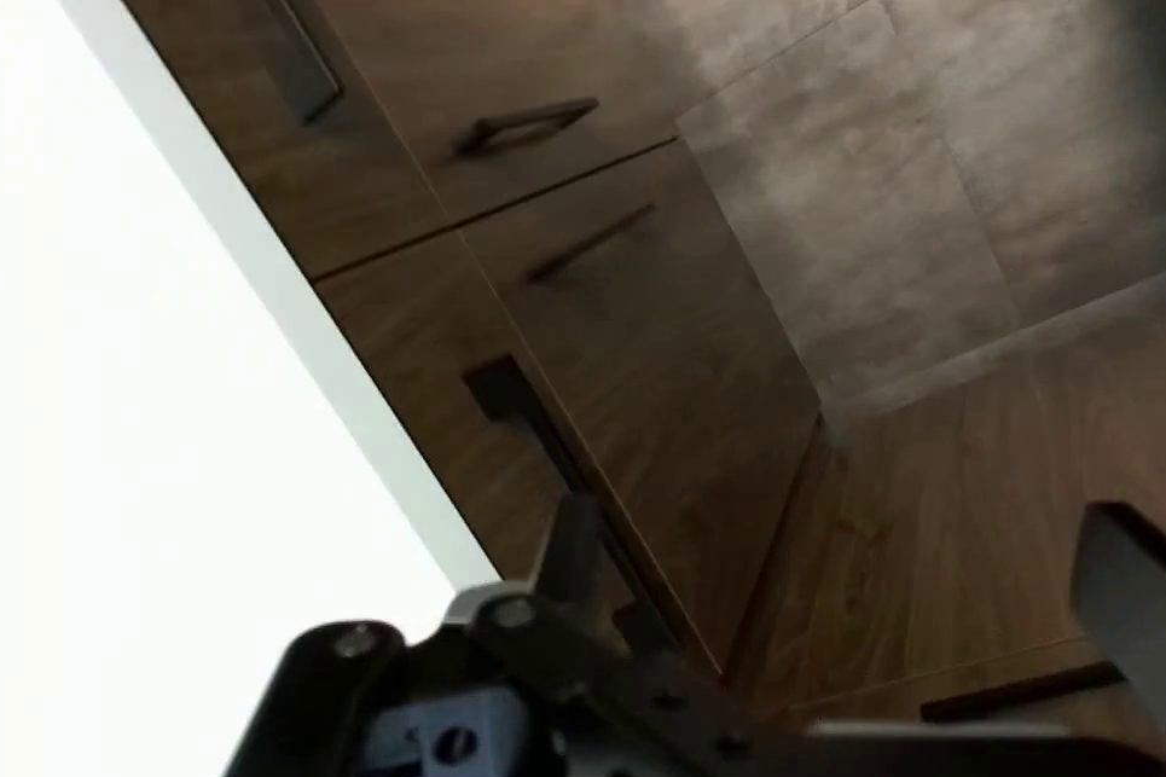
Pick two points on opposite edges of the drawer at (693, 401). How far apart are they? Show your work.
True span ~ 37.9 cm
Endpoints: (571, 184), (770, 538)
Apparent span = sqrt((770 - 571)**2 + (538 - 184)**2) = 406 px
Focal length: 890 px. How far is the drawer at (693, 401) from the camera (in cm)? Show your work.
Distance = focal length * true span / apparent span = 890 * 37.9 / 406 = 83.1 cm
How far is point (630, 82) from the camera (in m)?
0.998
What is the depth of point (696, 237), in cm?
100.2
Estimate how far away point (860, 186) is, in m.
1.142
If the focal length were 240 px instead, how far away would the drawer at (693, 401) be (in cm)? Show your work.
Distance = focal length * true span / apparent span = 240 * 37.9 / 406 = 22.4 cm
